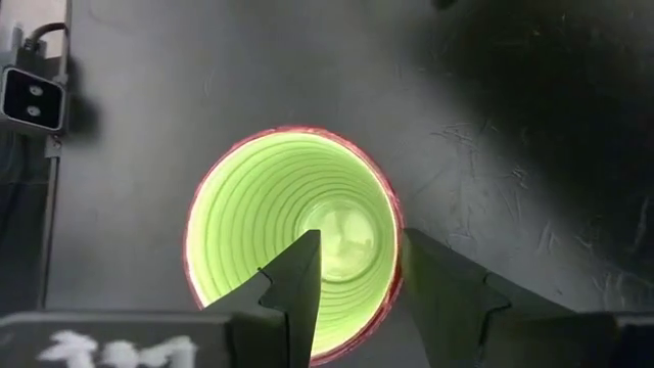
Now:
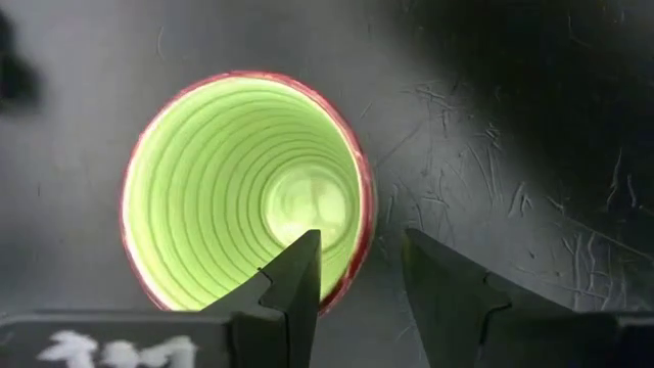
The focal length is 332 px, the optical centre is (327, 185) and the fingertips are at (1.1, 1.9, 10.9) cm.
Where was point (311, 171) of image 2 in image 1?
[341, 204]
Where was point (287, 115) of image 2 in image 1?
[323, 157]
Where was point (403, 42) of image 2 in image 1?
[432, 88]
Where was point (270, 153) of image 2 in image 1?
[305, 188]
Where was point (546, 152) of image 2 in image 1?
[572, 193]
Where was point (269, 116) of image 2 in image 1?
[307, 158]
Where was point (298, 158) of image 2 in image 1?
[330, 193]
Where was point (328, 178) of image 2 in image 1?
[358, 211]
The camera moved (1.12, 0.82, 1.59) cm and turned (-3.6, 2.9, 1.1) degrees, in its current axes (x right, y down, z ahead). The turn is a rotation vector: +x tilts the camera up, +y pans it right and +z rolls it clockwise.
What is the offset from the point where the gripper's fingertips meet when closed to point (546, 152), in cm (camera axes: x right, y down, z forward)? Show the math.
In image 1: (572, 193)
Lens distortion: small
Without the rotation = (572, 193) rotated by (3.6, -2.9, -1.1) degrees = (547, 168)
Parallax in y = 168 - 152 = 16 px
Pixels from centre = 168 - 185 = -17 px
Depth = (focal length * move down - pixels from centre * move ahead) / parallax = (332 * 0.82 - (-17) * 1.59) / 16 = (272.24 - (-27.03)) / 16 = 299.27 / 16 = 18.7 cm
Right of the camera = (x - centre x) * depth / focal length = (546 - 327) * 18.7 / 332 = 12.3 cm
Down from the camera = (y - centre y) * depth / focal length = (152 - 185) * 18.7 / 332 = -1.9 cm
From the fingertips = (right, down, depth) - fingertips = (12.3, -1.9, 18.7) - (1.1, 1.9, 10.9) = (11.2, -3.8, 7.8) cm
Would the fingertips close on that exact spot? no
